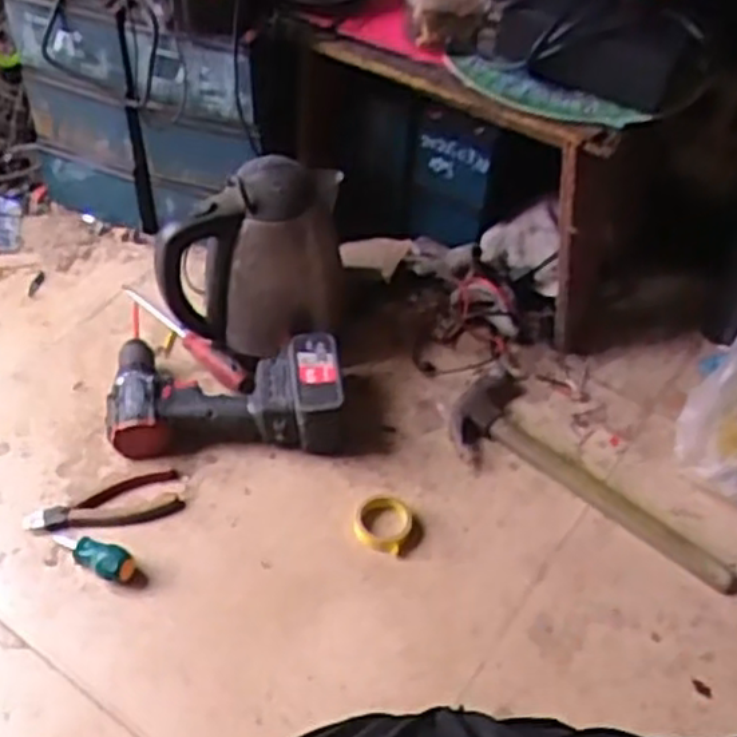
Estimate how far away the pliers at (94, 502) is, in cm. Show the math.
Edges: (24, 520), (180, 480)
True size parallel to the image plane ≈ 16.0 cm
Apparent size = sqrt((180 - 24)^2 + (520 - 480)^2) = 161 px
Focal length ≈ 930 px
Distance = focal length * true size / apparent size = 930 * 16.0 / 161 = 92.4 cm
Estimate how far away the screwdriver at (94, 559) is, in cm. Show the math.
Edges: (51, 538), (137, 572)
True size parallel to the image plane ≈ 8.9 cm
Apparent size = sqrt((137 - 51)^2 + (572 - 538)^2) = 92 px
Distance = focal length * true size / apparent size = 930 * 8.9 / 92 = 90.0 cm
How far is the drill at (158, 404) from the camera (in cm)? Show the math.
Edges: (105, 401), (344, 395)
True size parallel to the image plane ≈ 25.2 cm
Apparent size = sqrt((344 - 105)^2 + (401 - 395)^2) = 239 px
Distance = focal length * true size / apparent size = 930 * 25.2 / 239 = 98.1 cm
